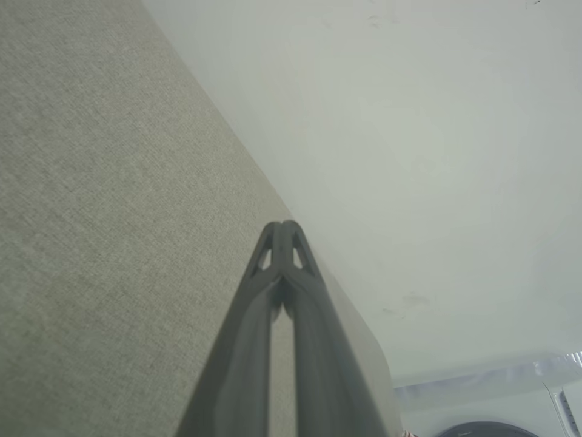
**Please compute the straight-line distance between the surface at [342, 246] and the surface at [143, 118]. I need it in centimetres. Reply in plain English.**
Straight-line distance, the surface at [342, 246] to the surface at [143, 118]: 61.1 centimetres.

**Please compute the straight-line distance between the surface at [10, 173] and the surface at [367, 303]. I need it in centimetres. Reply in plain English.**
Straight-line distance, the surface at [10, 173] to the surface at [367, 303]: 89.1 centimetres.

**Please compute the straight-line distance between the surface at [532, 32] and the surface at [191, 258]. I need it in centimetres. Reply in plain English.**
Straight-line distance, the surface at [532, 32] to the surface at [191, 258]: 64.6 centimetres.

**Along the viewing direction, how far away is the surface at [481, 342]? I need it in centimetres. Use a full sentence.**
Along the camera's viewing axis, the surface at [481, 342] is 98.1 centimetres out.

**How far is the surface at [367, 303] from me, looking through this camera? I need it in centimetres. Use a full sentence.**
The surface at [367, 303] is at a depth of 90.6 centimetres.

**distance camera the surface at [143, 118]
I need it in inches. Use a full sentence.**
The surface at [143, 118] sits 9.6 inches from the camera.

